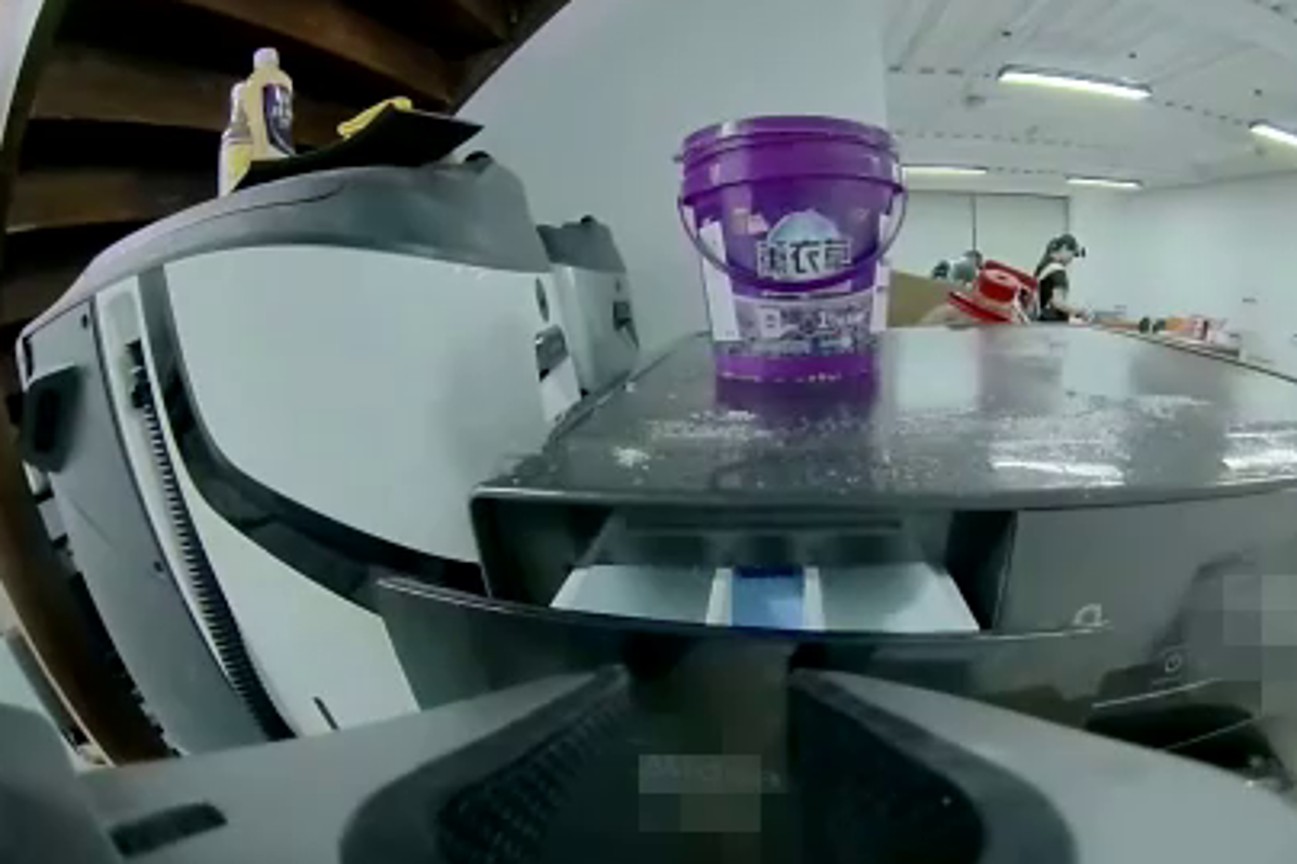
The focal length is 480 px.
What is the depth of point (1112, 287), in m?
4.671
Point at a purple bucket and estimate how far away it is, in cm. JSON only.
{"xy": [791, 203], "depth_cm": 29.4}
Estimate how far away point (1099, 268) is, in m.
4.822
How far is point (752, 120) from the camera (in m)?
0.277
